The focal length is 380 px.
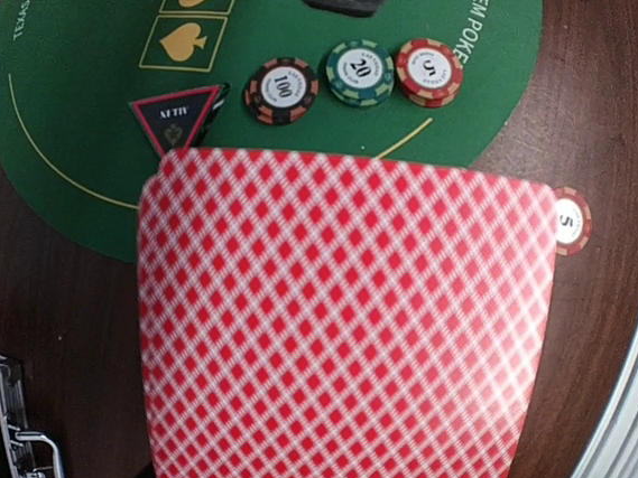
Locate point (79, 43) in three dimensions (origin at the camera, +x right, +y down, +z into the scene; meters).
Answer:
(-0.185, -0.156, 0.227)

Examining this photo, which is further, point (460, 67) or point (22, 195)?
point (22, 195)

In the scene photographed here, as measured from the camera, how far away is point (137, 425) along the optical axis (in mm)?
227

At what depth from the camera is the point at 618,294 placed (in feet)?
0.69

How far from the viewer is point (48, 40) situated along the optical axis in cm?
22.8

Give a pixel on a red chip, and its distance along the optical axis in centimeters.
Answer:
[430,72], 20.1 centimeters

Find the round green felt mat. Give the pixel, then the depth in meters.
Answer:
(68,105), 0.227 meters

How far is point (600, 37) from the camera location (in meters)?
0.21

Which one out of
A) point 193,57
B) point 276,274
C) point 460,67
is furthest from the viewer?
point 193,57

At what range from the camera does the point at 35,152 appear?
228 millimetres

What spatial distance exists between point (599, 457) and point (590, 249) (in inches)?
6.75

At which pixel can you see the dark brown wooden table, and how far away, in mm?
(46,296), 230 mm

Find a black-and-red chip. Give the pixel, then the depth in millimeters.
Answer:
(281, 90), 209 millimeters

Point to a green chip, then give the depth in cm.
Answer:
(359, 73), 20.6 cm

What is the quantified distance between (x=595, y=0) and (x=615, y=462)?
379 mm

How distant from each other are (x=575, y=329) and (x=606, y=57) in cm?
20.6

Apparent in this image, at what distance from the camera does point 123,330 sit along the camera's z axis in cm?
22.7

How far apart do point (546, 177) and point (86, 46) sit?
1.119 ft

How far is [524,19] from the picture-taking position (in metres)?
0.21

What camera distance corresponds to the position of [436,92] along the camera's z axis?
0.660 feet

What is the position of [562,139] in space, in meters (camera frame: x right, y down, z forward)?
(0.163, -0.069, 0.212)
